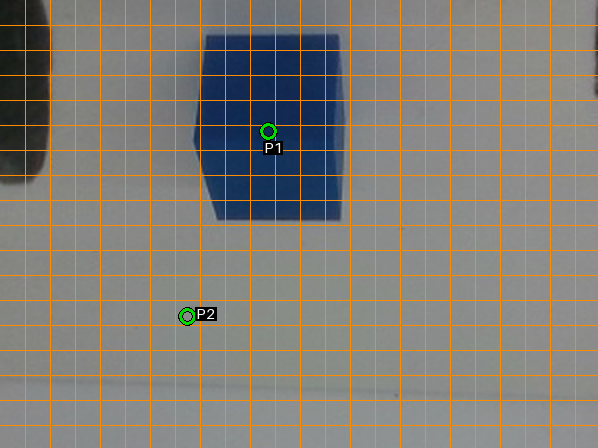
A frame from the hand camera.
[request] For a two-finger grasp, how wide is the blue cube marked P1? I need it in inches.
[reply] 2.0 inches or so.
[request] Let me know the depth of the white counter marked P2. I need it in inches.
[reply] It's 22.1 inches away.
